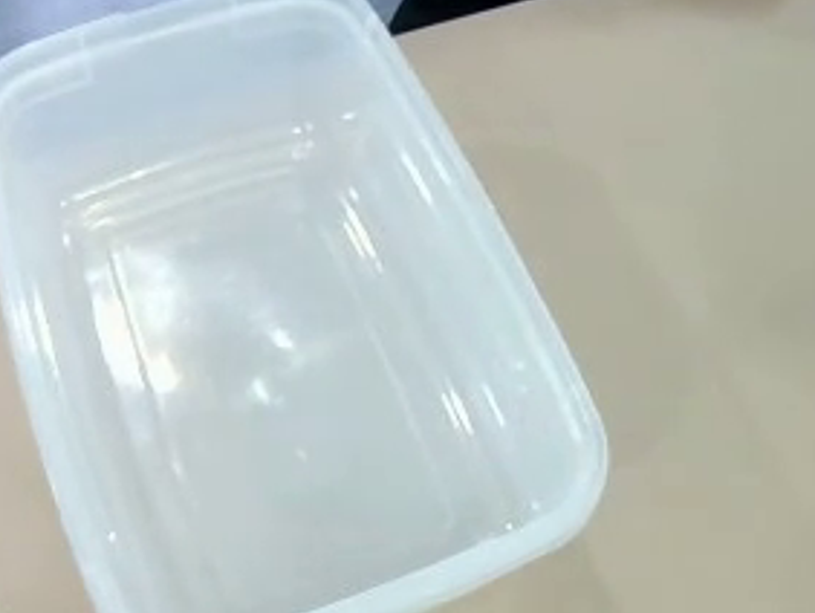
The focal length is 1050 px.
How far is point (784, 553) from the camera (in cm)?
53.0
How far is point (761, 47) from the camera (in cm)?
70.0
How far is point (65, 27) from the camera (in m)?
1.770
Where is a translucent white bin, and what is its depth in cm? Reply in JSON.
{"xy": [313, 414], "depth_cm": 51.6}
